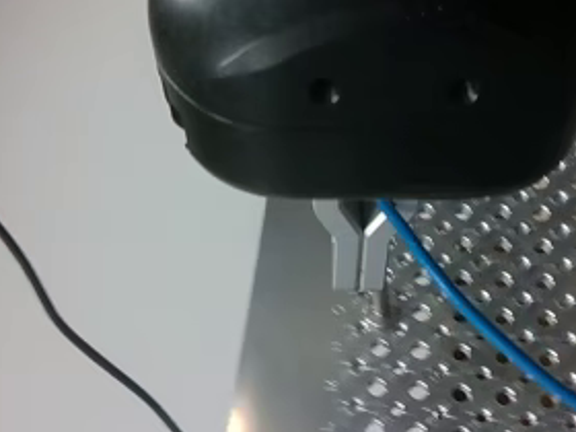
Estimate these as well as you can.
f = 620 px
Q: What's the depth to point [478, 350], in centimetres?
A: ~30.1 centimetres
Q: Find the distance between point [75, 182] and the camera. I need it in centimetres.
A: ~40.5 centimetres
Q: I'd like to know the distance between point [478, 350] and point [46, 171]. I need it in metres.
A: ~0.289 metres
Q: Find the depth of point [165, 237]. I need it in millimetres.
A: ~371 millimetres
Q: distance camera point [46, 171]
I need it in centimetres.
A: ~41.3 centimetres
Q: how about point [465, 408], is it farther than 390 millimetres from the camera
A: no
